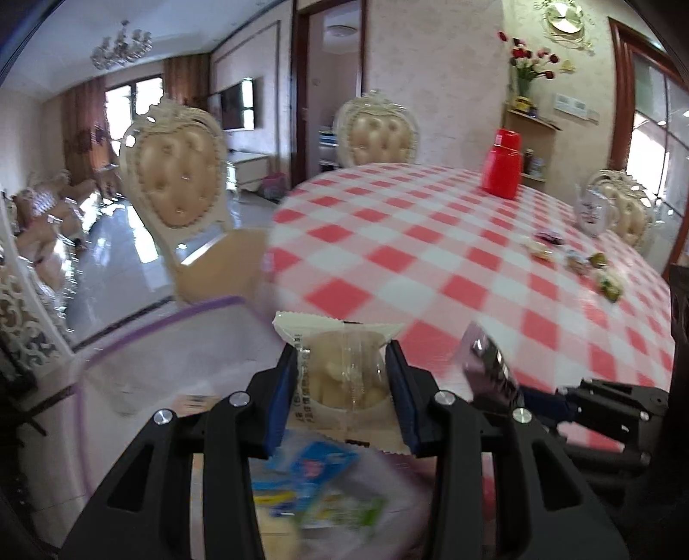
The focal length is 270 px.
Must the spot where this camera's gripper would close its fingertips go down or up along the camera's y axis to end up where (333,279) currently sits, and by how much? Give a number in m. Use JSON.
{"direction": "up", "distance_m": 0.039}

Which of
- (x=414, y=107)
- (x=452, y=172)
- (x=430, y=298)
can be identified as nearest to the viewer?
(x=430, y=298)

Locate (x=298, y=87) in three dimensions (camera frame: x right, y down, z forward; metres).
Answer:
(-0.448, -1.949, 2.088)

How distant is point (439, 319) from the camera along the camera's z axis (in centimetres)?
26.8

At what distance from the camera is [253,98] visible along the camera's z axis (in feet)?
8.598

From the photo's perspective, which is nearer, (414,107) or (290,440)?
(290,440)

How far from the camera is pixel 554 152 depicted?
1.116 meters

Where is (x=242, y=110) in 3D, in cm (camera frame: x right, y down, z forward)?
(-138.1, -234.5, 286.8)

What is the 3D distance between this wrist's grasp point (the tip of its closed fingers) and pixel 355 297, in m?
0.164

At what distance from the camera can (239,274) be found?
2.678ft

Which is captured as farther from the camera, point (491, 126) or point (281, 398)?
point (491, 126)

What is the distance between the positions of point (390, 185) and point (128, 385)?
0.737 metres

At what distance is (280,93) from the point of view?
88.93 inches

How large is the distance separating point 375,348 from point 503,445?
0.067 meters

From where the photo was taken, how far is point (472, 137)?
1.254m

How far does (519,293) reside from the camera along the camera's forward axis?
31.2 centimetres

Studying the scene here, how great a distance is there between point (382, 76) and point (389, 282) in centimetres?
185.3

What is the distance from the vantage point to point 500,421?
69 mm

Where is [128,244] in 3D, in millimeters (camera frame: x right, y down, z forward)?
(-2209, -392, 2036)

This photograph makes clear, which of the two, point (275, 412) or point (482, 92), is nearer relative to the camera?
point (275, 412)

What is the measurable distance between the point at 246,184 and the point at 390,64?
212.7 cm

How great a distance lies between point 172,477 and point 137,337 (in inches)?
11.15

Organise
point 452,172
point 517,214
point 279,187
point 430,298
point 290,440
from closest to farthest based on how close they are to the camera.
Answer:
1. point 290,440
2. point 430,298
3. point 517,214
4. point 452,172
5. point 279,187

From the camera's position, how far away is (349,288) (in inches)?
12.04

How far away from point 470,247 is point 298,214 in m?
0.315

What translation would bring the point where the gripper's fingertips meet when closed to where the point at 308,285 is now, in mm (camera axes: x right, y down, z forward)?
(-41, -32, 178)

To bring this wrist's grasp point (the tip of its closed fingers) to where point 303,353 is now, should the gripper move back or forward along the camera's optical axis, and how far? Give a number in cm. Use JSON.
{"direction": "back", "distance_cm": 2.4}
